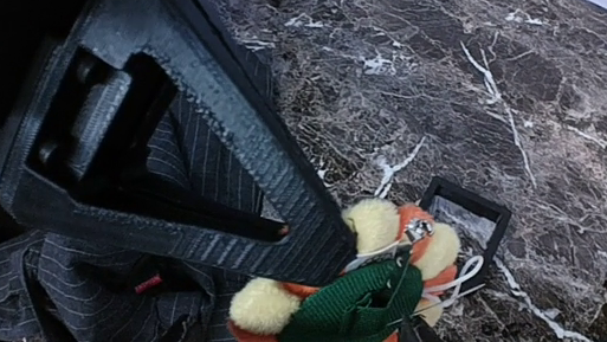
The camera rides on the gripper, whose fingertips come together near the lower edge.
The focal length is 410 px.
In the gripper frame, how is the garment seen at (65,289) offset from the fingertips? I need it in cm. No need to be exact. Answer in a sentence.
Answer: In the gripper frame, the offset from the fingertips to the garment seen at (65,289) is 14 cm left, 8 cm down and 8 cm forward.
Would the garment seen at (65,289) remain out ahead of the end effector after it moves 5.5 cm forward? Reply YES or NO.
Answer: YES
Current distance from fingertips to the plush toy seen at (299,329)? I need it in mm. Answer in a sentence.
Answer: The straight-line distance between the gripper tips and the plush toy seen at (299,329) is 3 mm.
